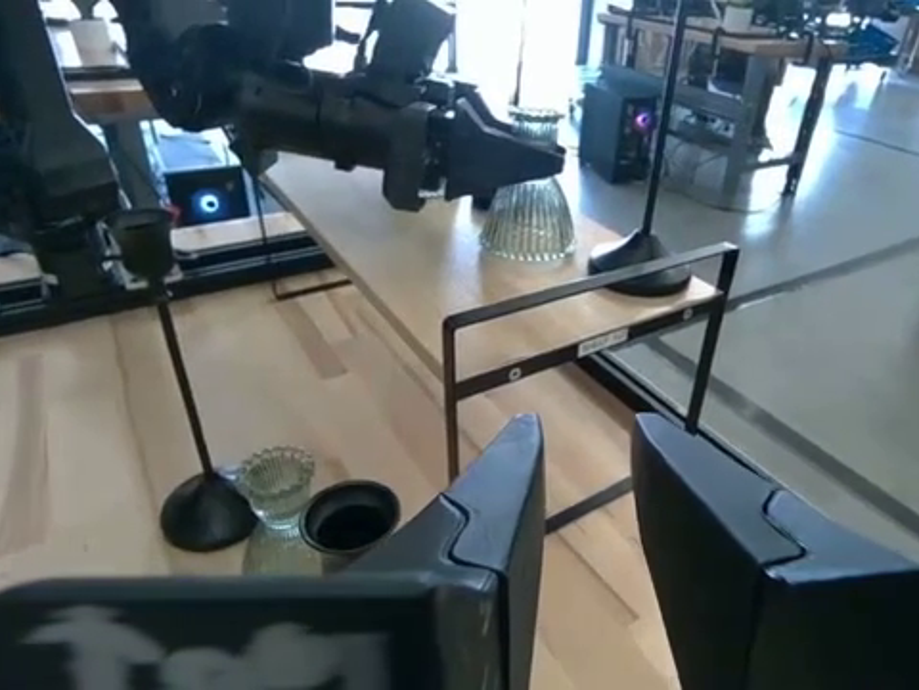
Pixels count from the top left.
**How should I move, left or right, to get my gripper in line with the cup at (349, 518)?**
My answer: left.

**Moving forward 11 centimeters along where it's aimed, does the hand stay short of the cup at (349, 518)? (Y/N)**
N

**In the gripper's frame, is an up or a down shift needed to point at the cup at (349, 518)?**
In the gripper frame, the vertical direction toward the cup at (349, 518) is down.

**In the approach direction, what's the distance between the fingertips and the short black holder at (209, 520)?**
Around 23.0 centimeters to go.

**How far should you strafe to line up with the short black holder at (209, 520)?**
22.0 centimeters to the left to line up with the short black holder at (209, 520).

